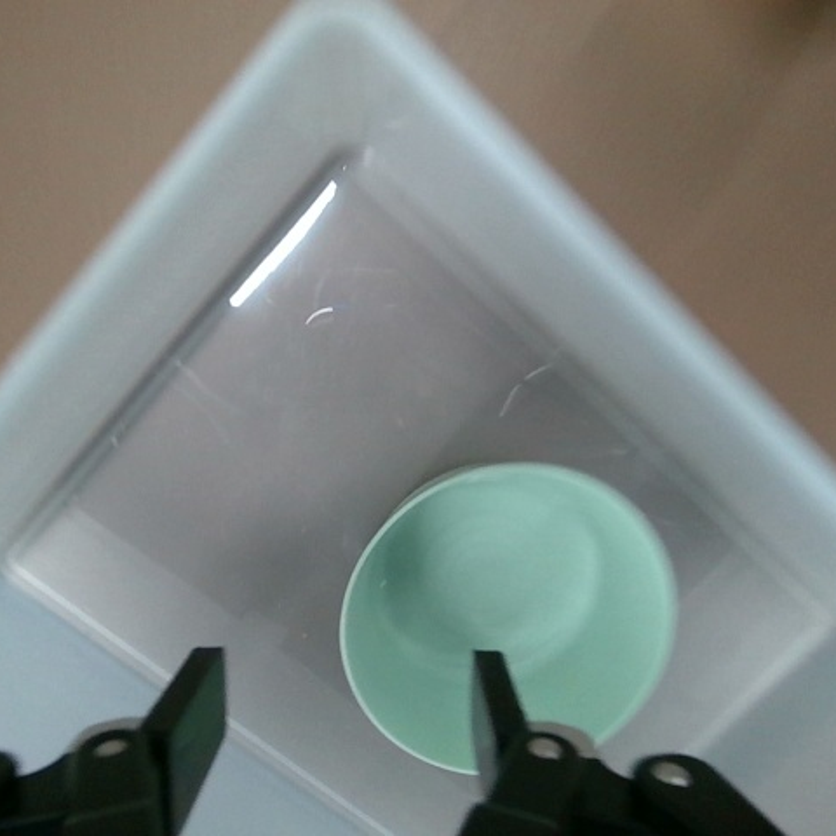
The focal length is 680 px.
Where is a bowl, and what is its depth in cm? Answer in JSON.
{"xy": [516, 600], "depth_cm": 27.8}
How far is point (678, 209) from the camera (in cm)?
25.0
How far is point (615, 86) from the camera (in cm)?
23.9
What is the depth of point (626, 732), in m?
0.295
